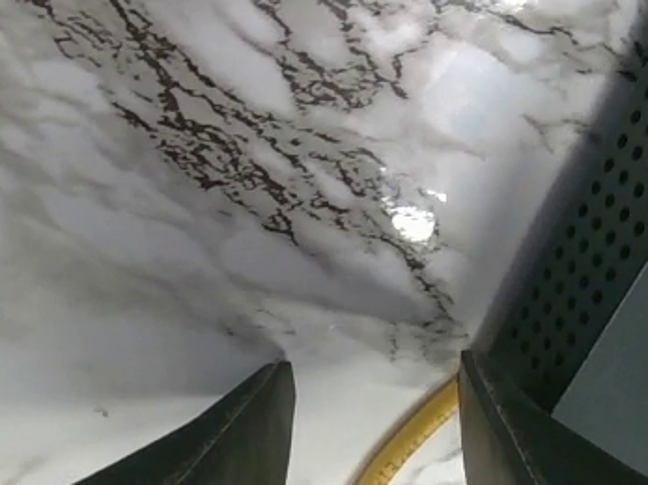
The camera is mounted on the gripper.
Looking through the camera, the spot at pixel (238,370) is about 149 mm away.
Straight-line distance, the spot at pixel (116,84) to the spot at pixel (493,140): 68 mm.
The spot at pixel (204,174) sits 125 mm from the camera.
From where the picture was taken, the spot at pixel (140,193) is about 124 mm away.
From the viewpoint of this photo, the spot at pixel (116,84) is 114 mm away.
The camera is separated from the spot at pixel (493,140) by 138 mm.
